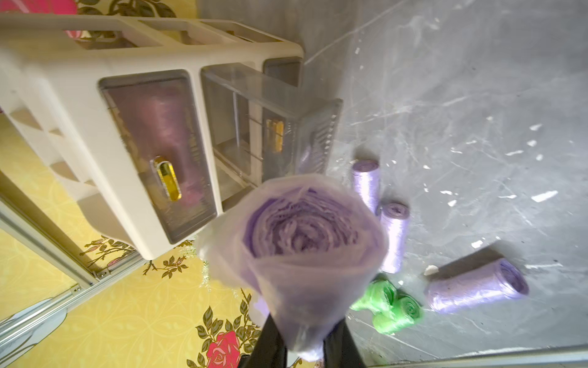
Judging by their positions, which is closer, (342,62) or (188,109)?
(188,109)

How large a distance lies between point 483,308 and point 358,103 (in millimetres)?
294

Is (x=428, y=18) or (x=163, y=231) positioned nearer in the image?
(x=428, y=18)

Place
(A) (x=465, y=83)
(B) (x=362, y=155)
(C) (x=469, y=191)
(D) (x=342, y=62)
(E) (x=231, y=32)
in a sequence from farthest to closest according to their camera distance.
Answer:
(E) (x=231, y=32)
(B) (x=362, y=155)
(D) (x=342, y=62)
(C) (x=469, y=191)
(A) (x=465, y=83)

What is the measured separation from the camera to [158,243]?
259 millimetres

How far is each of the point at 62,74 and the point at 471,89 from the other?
1.078 ft

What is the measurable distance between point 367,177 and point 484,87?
0.132 metres

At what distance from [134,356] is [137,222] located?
0.641 metres

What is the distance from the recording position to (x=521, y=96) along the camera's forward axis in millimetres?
165

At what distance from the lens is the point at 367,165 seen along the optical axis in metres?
0.272

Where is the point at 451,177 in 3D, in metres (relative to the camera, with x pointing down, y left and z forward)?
(-0.007, -0.175, 0.224)

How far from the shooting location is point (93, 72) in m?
0.165

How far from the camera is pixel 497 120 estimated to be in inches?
7.12

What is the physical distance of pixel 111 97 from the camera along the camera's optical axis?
0.586ft

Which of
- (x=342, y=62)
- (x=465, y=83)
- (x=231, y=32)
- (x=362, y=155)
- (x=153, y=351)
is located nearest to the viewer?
(x=465, y=83)

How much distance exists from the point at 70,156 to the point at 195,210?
0.127m

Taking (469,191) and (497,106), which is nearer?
(497,106)

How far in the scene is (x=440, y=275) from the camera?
282 mm

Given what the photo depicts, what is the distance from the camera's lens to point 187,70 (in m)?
0.206

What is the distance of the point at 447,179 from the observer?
228mm

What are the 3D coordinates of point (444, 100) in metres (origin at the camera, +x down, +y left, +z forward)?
(-0.078, -0.149, 0.201)

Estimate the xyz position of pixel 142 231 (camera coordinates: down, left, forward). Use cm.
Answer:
(4.9, 17.0, 23.9)

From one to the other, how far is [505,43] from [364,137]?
14.4 cm
